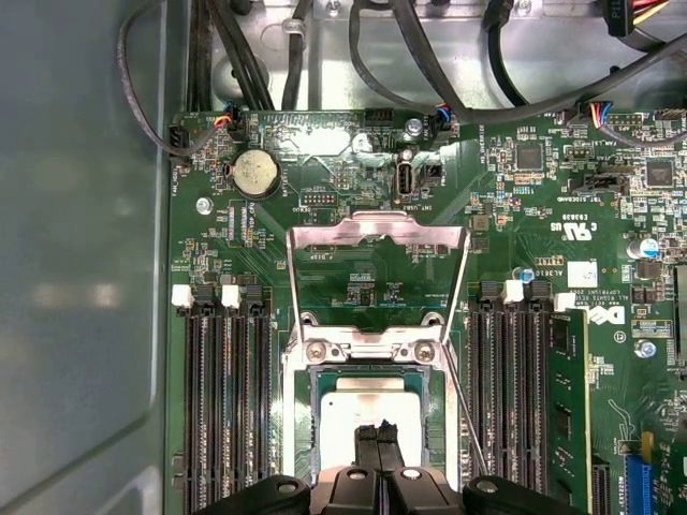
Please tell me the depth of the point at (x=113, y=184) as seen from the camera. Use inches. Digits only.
6.0
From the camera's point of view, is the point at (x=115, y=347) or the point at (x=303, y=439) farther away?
point at (x=303, y=439)
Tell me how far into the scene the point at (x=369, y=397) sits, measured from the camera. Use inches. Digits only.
7.0
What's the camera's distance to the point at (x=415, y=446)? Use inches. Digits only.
6.9
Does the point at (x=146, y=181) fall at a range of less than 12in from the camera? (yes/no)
yes
